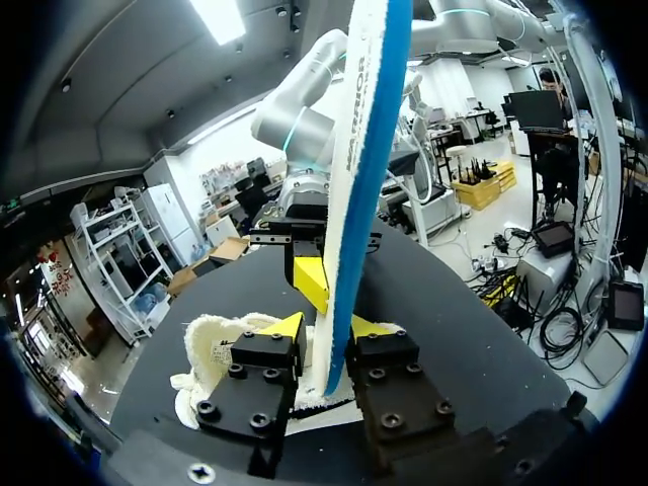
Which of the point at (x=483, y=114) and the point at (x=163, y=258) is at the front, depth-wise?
the point at (x=163, y=258)
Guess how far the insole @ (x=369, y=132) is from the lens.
0.05 meters
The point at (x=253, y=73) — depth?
3.32 meters
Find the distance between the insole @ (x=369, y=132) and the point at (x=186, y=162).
5.57 meters
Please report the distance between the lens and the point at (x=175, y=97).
2.69 meters
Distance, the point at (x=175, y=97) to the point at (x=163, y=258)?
3.10 meters
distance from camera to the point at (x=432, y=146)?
1.67 meters
